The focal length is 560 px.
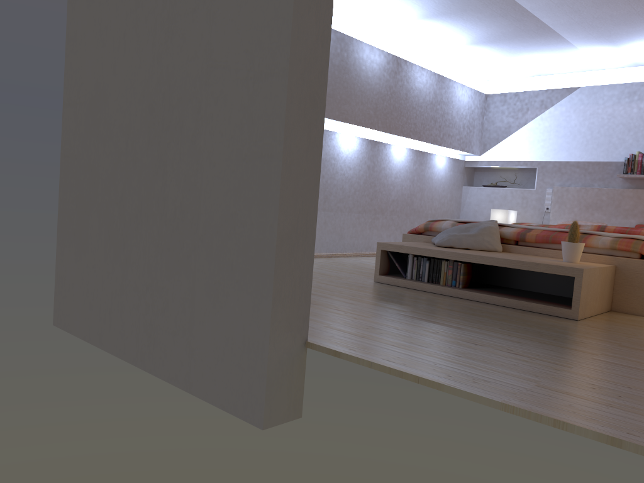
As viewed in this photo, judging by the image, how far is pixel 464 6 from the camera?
4.90m

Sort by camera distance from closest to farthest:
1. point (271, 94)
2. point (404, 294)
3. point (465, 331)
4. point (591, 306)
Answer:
point (271, 94) < point (465, 331) < point (591, 306) < point (404, 294)

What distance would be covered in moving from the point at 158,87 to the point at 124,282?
100 cm

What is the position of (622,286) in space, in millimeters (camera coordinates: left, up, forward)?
(-1976, -295, 3662)

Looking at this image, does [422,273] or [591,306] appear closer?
[591,306]

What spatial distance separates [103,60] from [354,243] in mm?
3615

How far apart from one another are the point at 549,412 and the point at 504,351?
28.5 inches

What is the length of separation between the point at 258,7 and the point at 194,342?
4.69 feet

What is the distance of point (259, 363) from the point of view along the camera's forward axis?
85.6 inches

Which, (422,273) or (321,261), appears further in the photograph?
(321,261)

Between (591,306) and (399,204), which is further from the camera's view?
(399,204)

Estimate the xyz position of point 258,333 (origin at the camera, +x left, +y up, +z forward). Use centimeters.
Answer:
(25, -36, 218)

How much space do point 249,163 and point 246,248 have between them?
13.2 inches

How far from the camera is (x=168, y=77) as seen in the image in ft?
8.59

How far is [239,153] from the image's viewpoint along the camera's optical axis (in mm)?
2259

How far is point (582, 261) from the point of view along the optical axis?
12.6 ft

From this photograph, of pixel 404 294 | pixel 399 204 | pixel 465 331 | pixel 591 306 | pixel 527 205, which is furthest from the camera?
pixel 527 205

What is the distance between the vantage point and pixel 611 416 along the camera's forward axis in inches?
65.6

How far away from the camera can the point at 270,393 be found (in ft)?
7.13

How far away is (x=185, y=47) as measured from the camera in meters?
2.52

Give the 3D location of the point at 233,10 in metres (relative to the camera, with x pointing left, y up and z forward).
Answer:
(0.37, 0.95, 2.29)

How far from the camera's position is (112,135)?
2988 millimetres

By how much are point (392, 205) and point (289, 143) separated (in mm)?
4598
